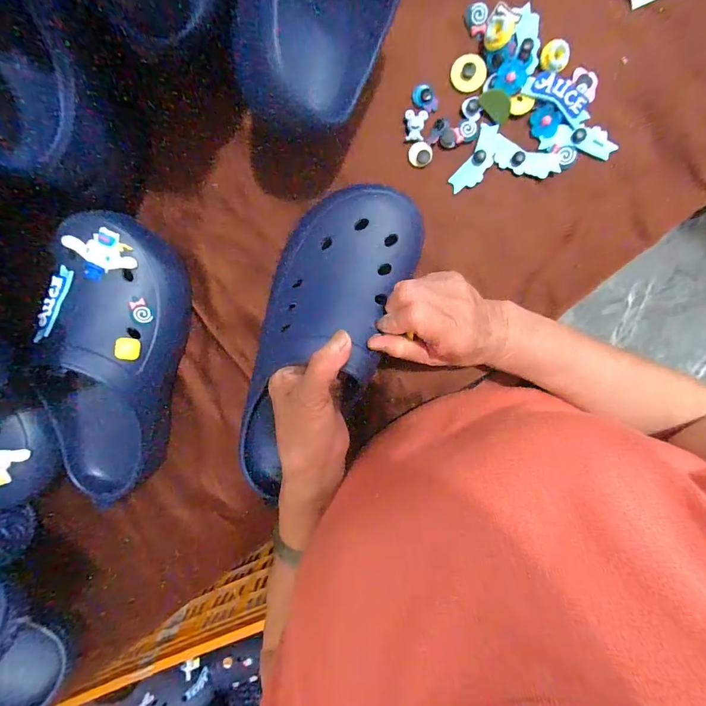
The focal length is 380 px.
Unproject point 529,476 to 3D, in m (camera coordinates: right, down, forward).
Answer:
(0.093, 0.065, 0.199)

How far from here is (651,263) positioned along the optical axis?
906mm

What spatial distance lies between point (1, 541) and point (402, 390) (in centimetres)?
42.2

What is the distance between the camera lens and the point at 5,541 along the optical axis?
14.75 inches

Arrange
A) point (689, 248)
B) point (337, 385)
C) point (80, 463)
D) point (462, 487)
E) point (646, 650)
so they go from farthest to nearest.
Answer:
point (689, 248), point (80, 463), point (337, 385), point (462, 487), point (646, 650)

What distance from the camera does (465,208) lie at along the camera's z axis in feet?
1.13

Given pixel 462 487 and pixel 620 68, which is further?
pixel 620 68

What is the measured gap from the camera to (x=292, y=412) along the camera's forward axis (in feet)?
0.89

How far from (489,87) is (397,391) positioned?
280mm

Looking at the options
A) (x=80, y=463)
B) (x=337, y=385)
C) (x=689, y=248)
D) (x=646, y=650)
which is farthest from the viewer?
(x=689, y=248)

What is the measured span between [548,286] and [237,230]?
29.4cm

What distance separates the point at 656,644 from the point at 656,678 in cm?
1.1

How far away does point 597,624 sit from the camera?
0.496 ft

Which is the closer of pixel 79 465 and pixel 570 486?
pixel 570 486

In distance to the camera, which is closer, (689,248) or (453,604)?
(453,604)

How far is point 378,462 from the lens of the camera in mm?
294

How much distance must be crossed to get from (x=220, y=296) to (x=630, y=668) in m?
0.37

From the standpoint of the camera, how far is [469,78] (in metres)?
0.33

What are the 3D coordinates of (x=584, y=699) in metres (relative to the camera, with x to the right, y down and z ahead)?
(0.086, 0.129, 0.140)

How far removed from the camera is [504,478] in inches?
8.10

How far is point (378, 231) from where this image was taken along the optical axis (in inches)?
11.69

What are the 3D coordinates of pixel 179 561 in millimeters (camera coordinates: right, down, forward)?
(-369, 443, 802)

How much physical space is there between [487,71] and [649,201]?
18.1cm
